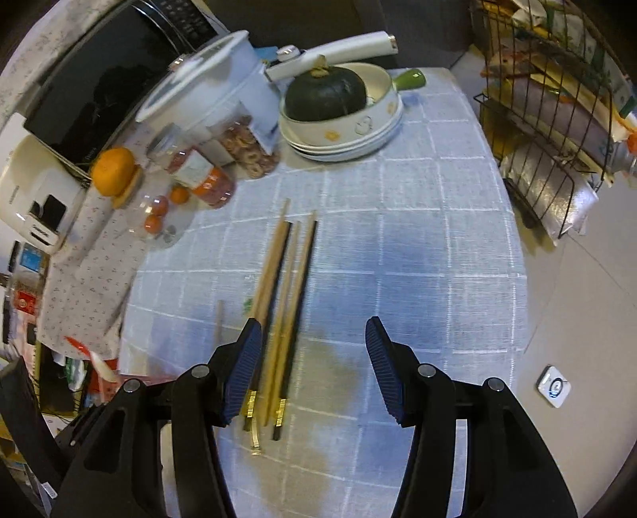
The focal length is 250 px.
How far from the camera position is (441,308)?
0.668 ft

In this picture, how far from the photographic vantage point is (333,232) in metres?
0.271

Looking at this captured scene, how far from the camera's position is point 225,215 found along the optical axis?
34.7 centimetres

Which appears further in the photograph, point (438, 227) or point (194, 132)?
point (194, 132)

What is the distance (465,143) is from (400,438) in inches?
13.43

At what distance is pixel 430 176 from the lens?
0.249 meters

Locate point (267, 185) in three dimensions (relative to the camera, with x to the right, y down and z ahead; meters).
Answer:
(-0.067, -0.113, 0.336)

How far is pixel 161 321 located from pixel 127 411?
1.114ft

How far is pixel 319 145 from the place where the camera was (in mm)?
267

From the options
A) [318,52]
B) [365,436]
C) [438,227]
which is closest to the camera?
[365,436]

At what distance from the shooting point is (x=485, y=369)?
16.7 centimetres

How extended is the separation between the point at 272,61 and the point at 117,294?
702 millimetres

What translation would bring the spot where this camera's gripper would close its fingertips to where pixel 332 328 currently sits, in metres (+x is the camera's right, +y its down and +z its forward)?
(0.017, 0.028, 0.107)

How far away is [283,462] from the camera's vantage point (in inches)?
7.83

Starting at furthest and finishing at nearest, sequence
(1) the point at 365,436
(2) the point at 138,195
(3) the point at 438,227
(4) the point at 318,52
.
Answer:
(2) the point at 138,195 > (4) the point at 318,52 > (3) the point at 438,227 > (1) the point at 365,436

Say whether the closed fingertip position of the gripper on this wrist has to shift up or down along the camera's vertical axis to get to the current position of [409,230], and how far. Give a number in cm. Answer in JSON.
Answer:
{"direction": "up", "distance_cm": 7.1}

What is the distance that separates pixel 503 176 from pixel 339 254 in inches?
16.83

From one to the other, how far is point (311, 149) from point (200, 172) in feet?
0.503

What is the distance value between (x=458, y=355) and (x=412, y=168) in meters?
0.210

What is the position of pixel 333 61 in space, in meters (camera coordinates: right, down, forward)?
(0.028, -0.293, 0.265)

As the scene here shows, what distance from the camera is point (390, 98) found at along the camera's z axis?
22.6 centimetres

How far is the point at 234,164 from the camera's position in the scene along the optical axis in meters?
0.385

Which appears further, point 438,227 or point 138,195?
point 138,195

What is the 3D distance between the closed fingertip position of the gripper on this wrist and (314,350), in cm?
11.6

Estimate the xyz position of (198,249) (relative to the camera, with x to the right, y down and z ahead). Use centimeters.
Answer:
(-17.7, -2.2, 34.6)

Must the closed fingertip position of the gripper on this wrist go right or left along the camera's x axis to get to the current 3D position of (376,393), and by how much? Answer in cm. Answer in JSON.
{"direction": "right", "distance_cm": 5.6}

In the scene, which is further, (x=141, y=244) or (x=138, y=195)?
(x=141, y=244)
